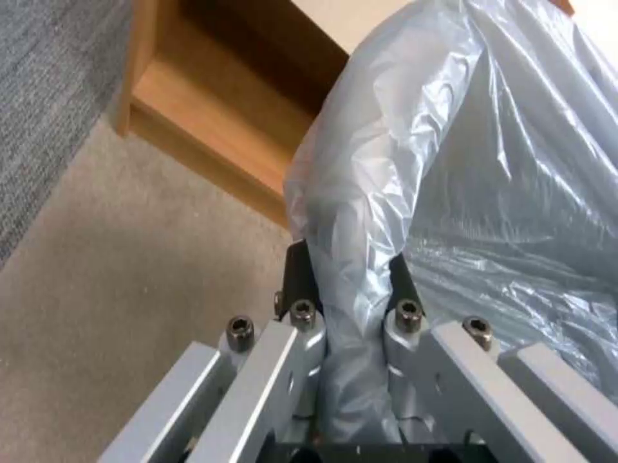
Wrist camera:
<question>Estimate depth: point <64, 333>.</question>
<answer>34.7 centimeters or so.</answer>
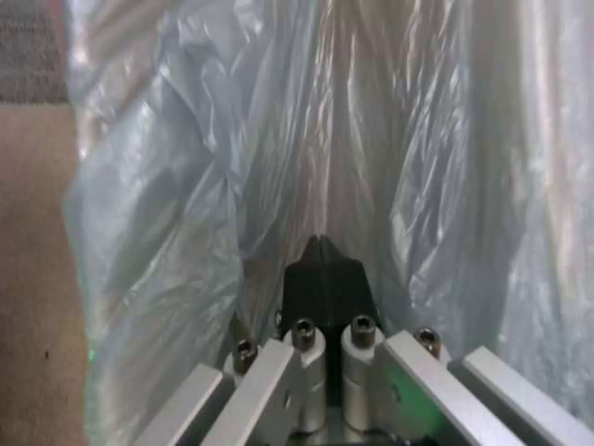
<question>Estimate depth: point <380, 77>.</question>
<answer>17.0 centimeters or so.</answer>
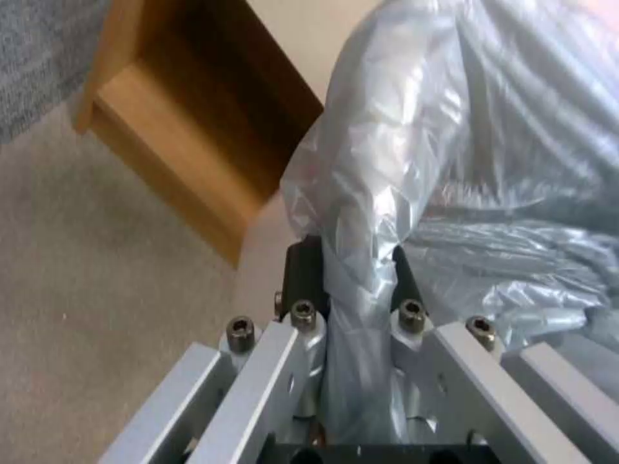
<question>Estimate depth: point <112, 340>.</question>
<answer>37.1 centimeters or so.</answer>
